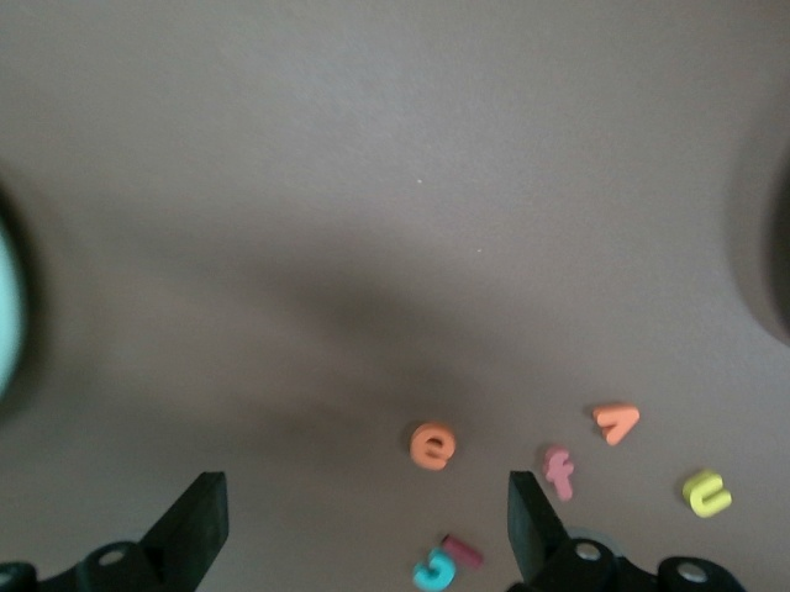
**Would moving the gripper 0.1 m in its pointing direction leave it still before the green plate @ (11, 308)?**
No.

**Find the gripper displacement, left-right and up-down in the camera view, that aligns it with the green plate @ (11, 308). I need it in m. Leave out the unit. Use signs: + is right and up.**
(-0.181, +0.052)

